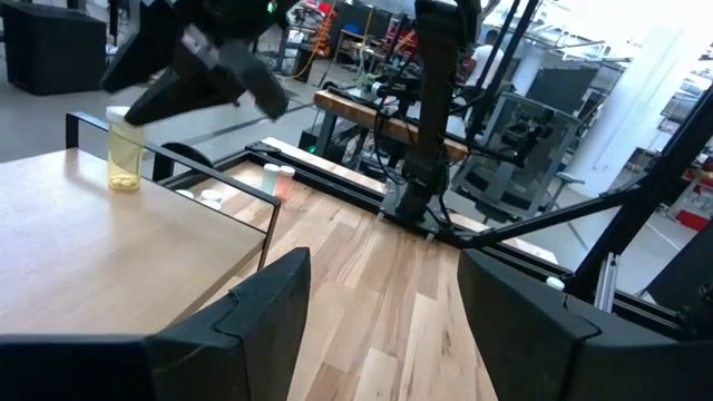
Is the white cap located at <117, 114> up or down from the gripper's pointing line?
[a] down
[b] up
b
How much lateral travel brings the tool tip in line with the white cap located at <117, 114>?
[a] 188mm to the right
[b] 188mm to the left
b
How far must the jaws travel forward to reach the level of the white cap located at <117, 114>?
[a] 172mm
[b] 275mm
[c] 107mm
a
